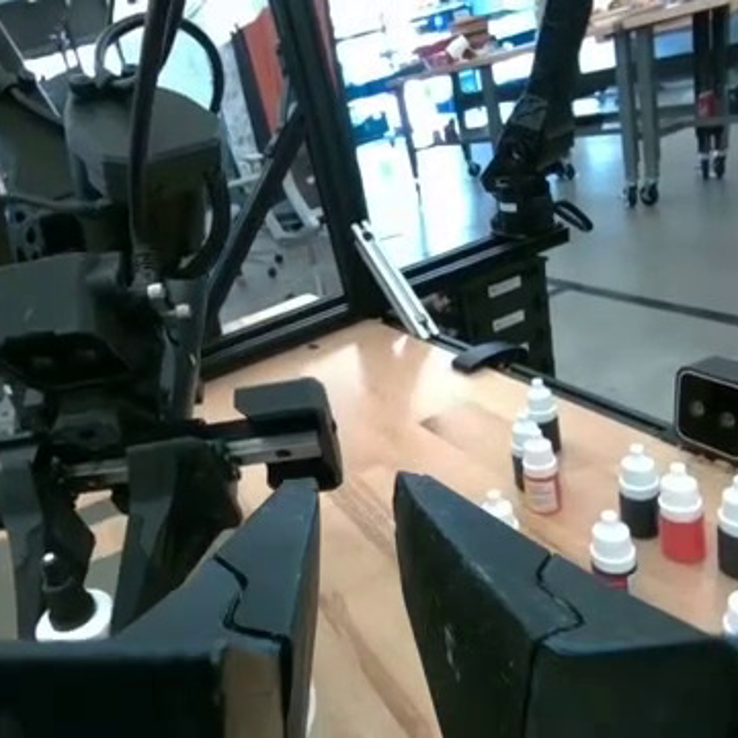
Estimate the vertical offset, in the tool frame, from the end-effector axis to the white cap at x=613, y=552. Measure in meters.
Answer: Down 0.110 m.
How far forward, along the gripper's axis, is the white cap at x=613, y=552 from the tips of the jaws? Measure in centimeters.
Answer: 14.2 cm.
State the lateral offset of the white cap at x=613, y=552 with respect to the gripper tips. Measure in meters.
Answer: Right 0.127 m.
